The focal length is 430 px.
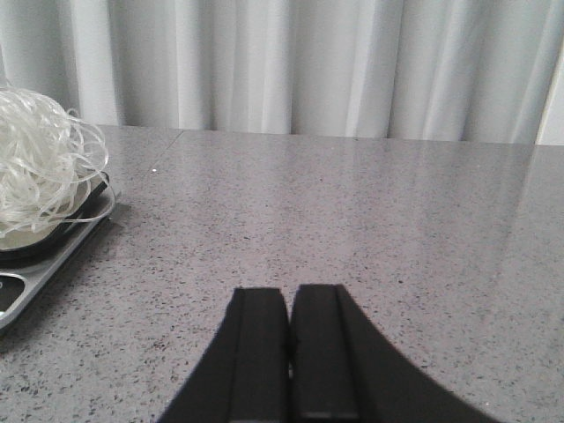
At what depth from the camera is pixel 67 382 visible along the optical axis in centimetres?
21.4

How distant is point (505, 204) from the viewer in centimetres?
45.6

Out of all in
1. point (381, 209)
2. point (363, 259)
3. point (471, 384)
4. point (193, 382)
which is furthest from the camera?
point (381, 209)

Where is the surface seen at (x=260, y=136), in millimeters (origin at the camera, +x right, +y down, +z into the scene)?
(-29, -101, 671)

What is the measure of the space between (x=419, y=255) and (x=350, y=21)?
0.438 meters

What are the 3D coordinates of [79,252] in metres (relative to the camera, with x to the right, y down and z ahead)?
(-0.147, 0.038, 0.323)

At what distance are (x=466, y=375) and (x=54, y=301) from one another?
243mm

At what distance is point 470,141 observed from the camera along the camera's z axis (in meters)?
0.728

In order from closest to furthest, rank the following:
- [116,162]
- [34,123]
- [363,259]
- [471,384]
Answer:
[471,384] → [34,123] → [363,259] → [116,162]

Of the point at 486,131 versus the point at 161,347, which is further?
the point at 486,131

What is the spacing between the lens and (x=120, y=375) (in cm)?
21.9

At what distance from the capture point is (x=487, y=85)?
0.694 meters

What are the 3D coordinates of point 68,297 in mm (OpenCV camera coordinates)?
(-133, 61, 276)

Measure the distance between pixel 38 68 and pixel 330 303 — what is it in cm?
71.5

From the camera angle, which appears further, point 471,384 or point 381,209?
point 381,209

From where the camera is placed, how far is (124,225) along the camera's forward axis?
0.372 m

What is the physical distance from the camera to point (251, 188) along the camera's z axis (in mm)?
467

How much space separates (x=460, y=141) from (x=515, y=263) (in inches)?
16.85

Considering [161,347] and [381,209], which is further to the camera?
[381,209]

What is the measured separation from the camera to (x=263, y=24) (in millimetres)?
660

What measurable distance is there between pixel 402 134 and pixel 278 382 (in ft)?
2.276

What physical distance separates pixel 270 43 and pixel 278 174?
9.66 inches

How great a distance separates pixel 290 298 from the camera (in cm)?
28.6
